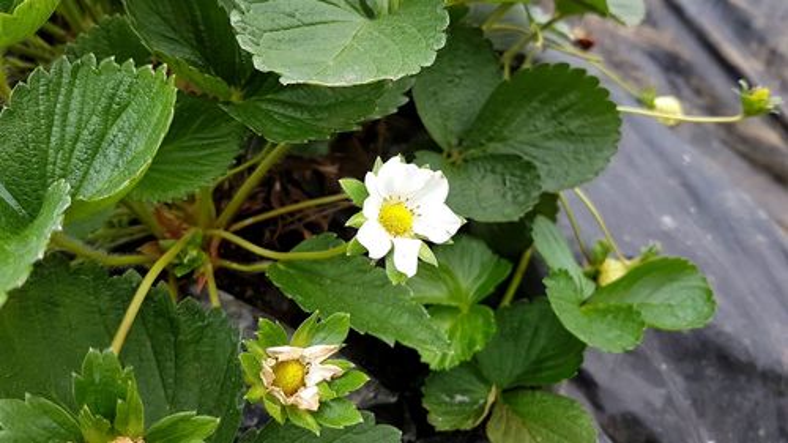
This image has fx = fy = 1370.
the green sepal seen at 338,413 - width ... 0.7 centimeters.
width (the thin runner stem seen at 147,289) ... 0.3 centimeters.
width of the white strawberry flower seen at 405,213 ... 2.7 centimeters.
the green sepal seen at 338,413 vs the green stem seen at 276,253 farther ... The green stem.
